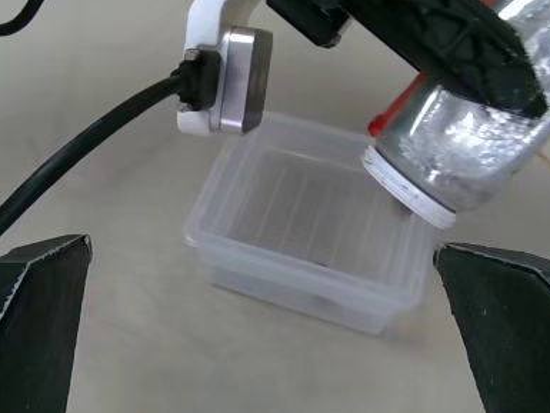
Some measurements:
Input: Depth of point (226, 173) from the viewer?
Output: ~31.1 cm
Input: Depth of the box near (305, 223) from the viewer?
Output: ~29.9 cm
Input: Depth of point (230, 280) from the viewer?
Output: ~27.3 cm
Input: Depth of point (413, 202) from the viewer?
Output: ~21.9 cm
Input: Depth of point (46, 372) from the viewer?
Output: ~7.6 cm
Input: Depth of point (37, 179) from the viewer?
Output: ~18.4 cm
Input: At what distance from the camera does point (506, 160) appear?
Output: ~20.8 cm
